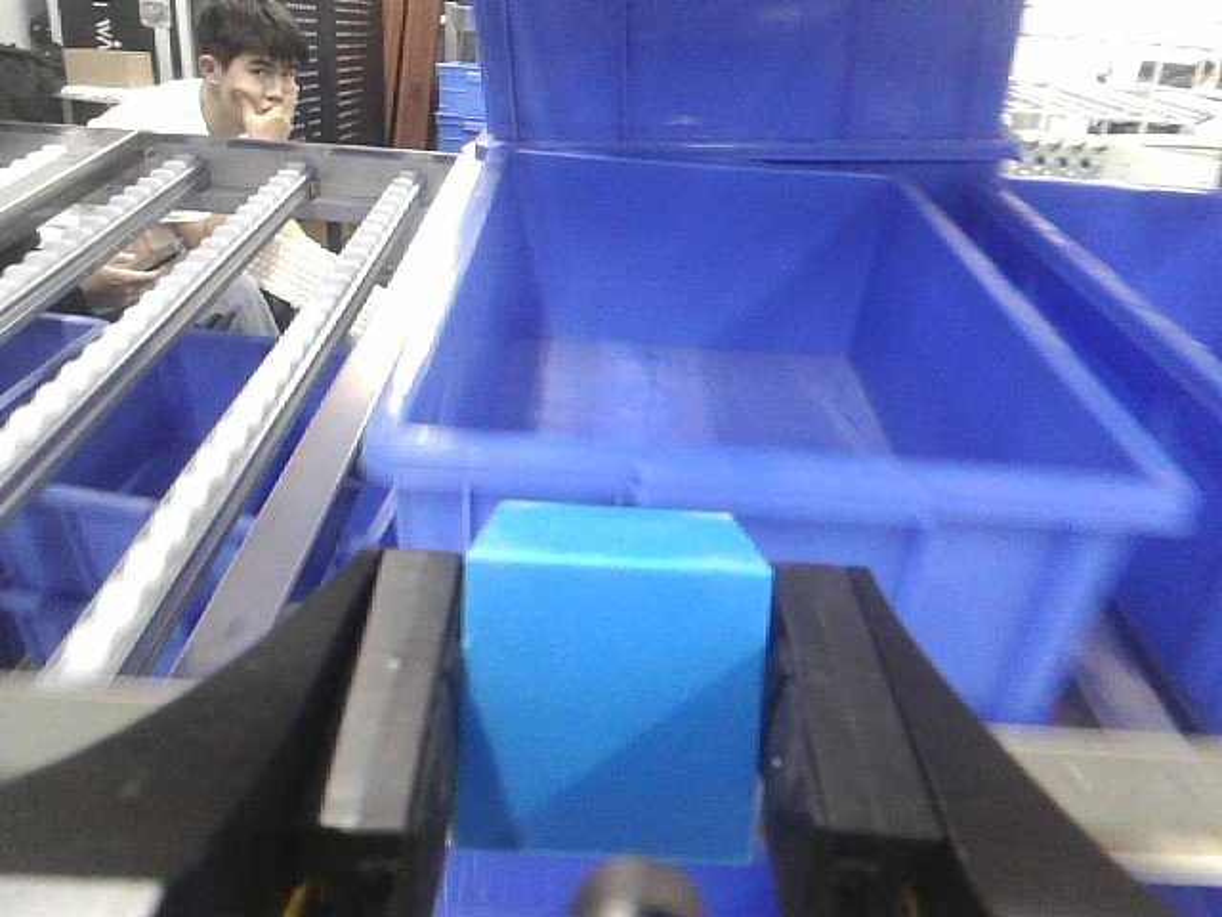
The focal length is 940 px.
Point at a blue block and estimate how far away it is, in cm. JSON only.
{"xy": [611, 677], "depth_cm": 10.3}
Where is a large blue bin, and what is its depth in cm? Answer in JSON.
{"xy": [764, 409], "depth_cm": 74.2}
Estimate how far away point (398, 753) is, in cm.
8.3
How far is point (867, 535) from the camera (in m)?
0.410
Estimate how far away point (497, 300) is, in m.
0.689
